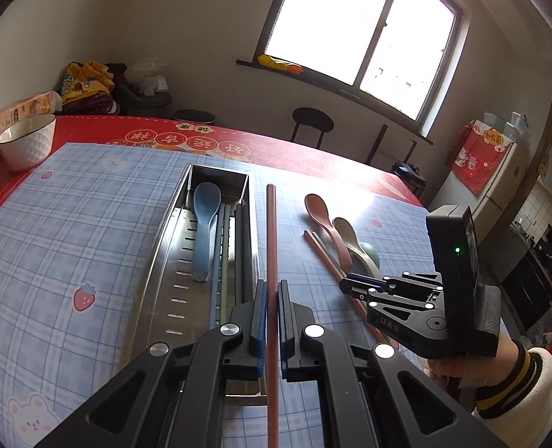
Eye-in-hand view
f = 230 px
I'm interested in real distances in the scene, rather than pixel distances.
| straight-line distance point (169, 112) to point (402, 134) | 157.5 centimetres |
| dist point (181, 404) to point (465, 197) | 201.9 centimetres |
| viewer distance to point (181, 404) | 4.2 centimetres |
